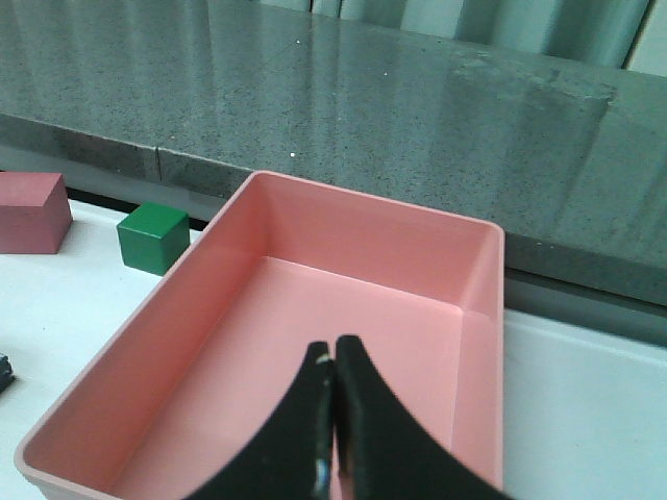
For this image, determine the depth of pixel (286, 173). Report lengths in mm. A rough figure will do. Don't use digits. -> five hundred eleven millimetres
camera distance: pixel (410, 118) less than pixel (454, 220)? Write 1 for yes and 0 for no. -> 0
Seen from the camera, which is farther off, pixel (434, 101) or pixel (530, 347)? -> pixel (434, 101)
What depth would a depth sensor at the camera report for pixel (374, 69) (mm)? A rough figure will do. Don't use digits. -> seven hundred eighty-six millimetres
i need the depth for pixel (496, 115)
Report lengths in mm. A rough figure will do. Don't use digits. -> six hundred ninety-three millimetres
